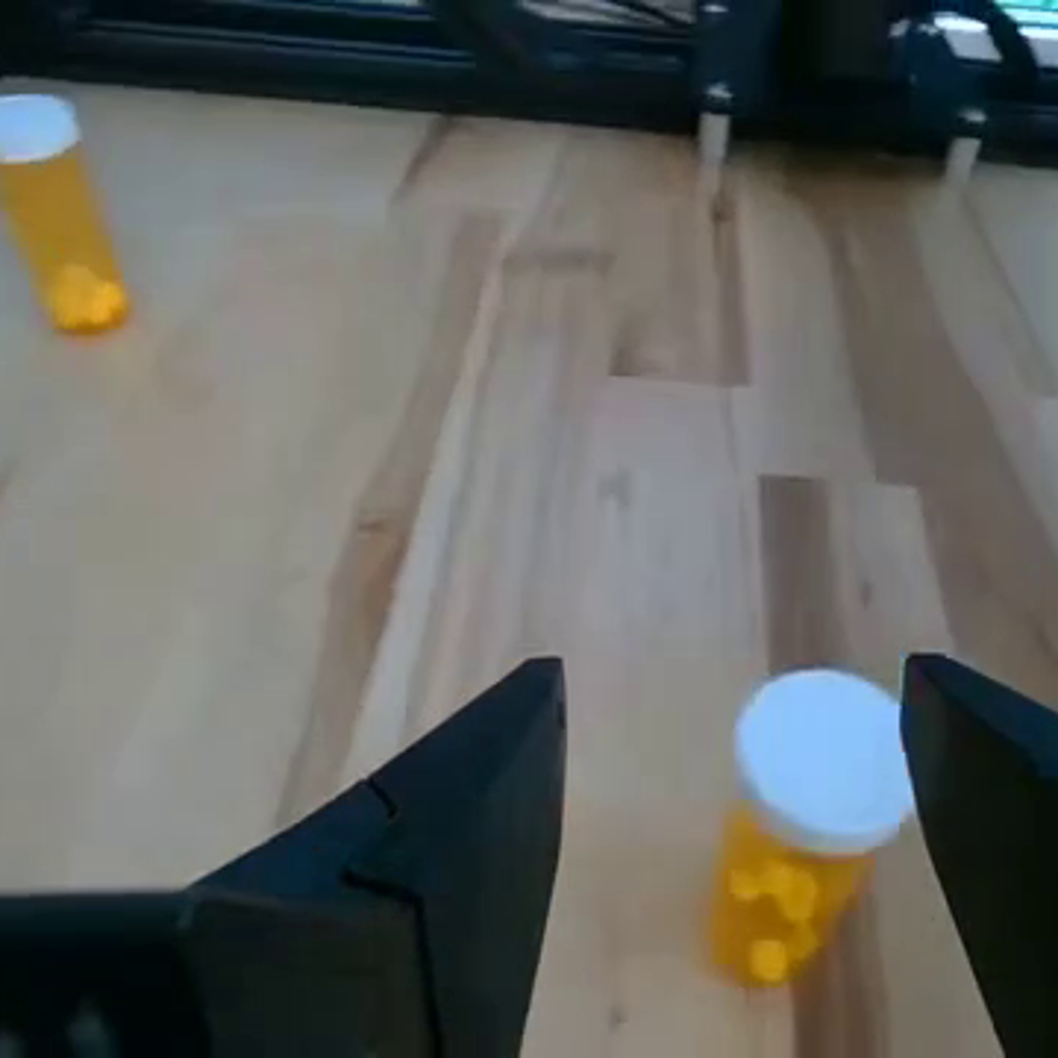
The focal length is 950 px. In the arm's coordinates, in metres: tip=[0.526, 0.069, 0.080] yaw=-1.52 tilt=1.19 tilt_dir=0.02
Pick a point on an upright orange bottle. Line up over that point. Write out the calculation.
Upright orange bottle: at (803, 824)
Spot straight below the gripper: (686, 988)
Offset right in the picture ≈ 0.010 m
Offset up in the picture ≈ -0.003 m
Picture right, in the arm's axes = (cos(yaw), sin(yaw)) = (cos(-1.52), sin(-1.52)) = (0.051, -0.999)
Picture up, in the arm's axes = (-sin(yaw), cos(yaw)) = (0.999, 0.051)
Move = offset right × picture right + offset up × picture up = 0.010 × (0.051, -0.999) + (-0.003) × (0.999, 0.051) = (-0.002, -0.010) m
Target = tip + move = (0.526, 0.069) + (-0.002, -0.010) = (0.524, 0.059) m
Distance to move = √((-0.002)² + (-0.010)²) = 0.010 m
Already lined up (within 0.02 m)? 0.010 < 0.02, so yes
